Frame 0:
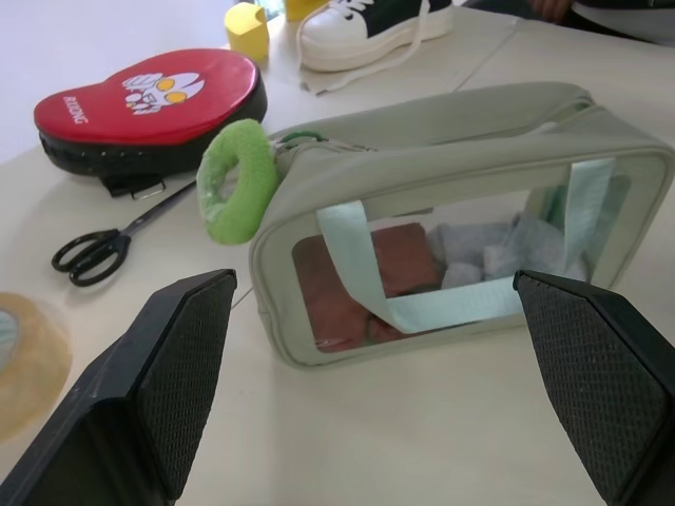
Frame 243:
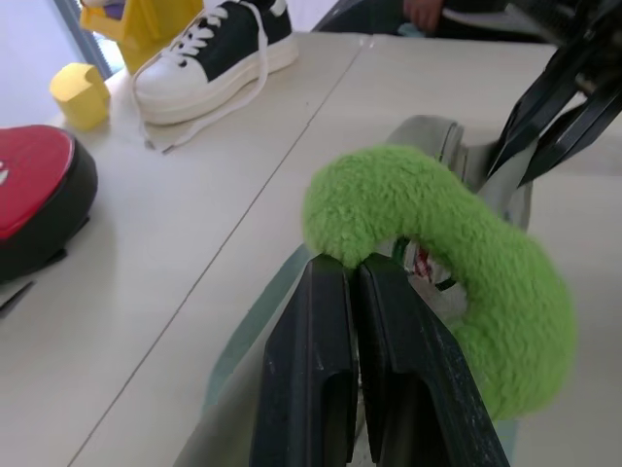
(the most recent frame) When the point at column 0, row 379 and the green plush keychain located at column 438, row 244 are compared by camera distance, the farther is the point at column 0, row 379.
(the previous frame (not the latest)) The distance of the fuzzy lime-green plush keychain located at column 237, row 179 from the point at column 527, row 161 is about 15 centimetres.
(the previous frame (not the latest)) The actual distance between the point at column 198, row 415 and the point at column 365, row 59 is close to 58 centimetres.
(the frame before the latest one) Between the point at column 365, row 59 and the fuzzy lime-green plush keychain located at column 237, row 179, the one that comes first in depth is the fuzzy lime-green plush keychain located at column 237, row 179.
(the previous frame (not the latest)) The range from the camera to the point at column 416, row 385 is 29 centimetres.
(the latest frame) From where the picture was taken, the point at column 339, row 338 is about 6 centimetres away.
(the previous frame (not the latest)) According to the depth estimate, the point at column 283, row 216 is 21 centimetres from the camera.
